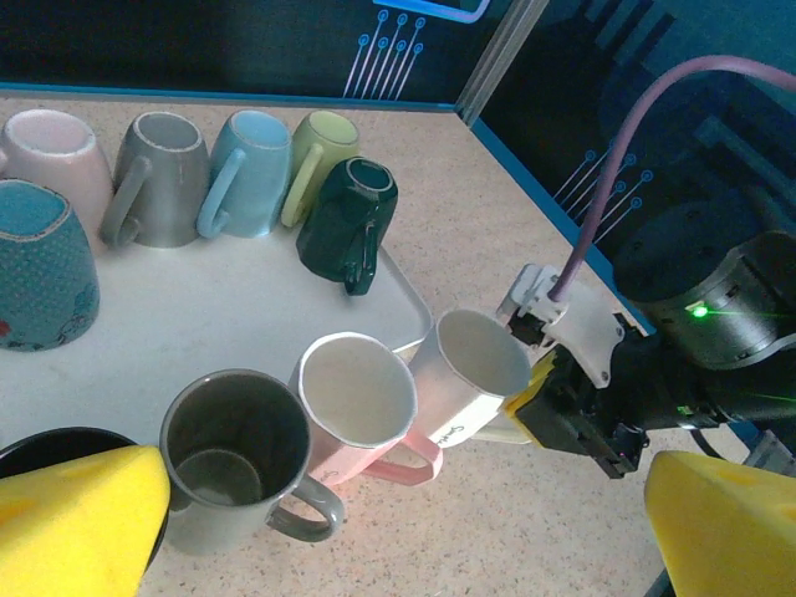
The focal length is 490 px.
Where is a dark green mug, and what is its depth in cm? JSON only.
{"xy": [338, 243], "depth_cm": 47.1}
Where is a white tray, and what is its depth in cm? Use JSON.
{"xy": [203, 307], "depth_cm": 42.7}
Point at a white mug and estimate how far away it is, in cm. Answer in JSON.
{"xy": [488, 376], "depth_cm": 40.3}
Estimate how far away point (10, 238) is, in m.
0.28
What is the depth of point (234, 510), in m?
0.24
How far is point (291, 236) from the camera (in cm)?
52.4
